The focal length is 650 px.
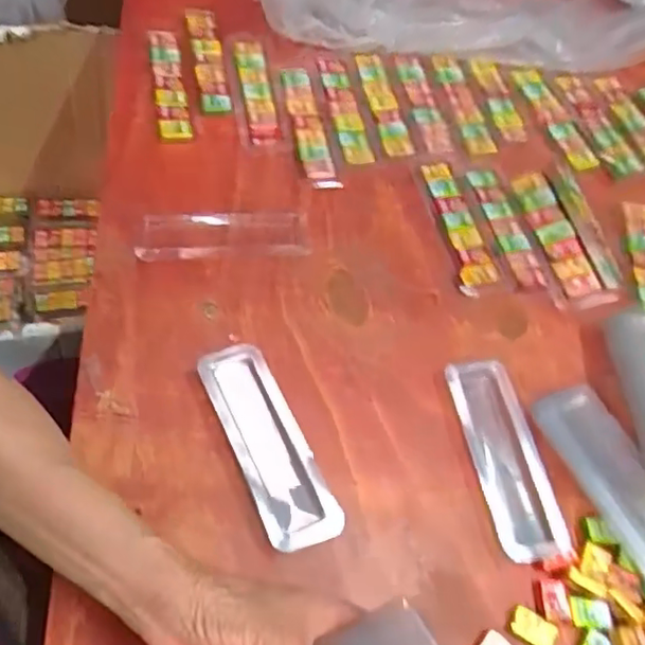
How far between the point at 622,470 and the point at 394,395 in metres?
0.16

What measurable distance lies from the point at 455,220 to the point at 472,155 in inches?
3.32

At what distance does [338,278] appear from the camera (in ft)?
1.69

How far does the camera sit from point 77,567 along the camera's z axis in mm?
305

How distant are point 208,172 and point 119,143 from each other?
84 millimetres

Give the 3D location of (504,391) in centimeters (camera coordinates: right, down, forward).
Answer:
(12.6, 5.2, 49.5)

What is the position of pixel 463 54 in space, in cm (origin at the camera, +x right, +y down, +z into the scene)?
(12.2, -24.7, 65.6)

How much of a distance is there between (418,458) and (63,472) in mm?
244

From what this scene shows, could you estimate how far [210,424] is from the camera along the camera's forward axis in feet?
1.42

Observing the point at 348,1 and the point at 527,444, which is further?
the point at 348,1

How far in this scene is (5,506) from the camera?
1.015 feet

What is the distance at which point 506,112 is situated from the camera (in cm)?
62.8

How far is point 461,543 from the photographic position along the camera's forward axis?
434mm

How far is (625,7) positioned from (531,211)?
0.29 meters

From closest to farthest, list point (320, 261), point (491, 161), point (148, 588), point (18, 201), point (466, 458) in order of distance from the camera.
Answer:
point (148, 588)
point (466, 458)
point (320, 261)
point (491, 161)
point (18, 201)

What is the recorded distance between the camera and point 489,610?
1.366 feet

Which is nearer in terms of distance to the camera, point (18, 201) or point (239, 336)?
point (239, 336)

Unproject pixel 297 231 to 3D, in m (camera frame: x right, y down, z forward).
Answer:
(-0.025, -0.071, 0.523)

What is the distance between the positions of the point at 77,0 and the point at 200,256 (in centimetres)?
71.9

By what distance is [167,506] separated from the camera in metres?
0.40

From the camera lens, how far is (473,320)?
0.53 meters

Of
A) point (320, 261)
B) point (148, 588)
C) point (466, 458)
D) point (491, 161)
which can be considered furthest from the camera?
point (491, 161)

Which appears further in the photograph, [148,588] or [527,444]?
[527,444]
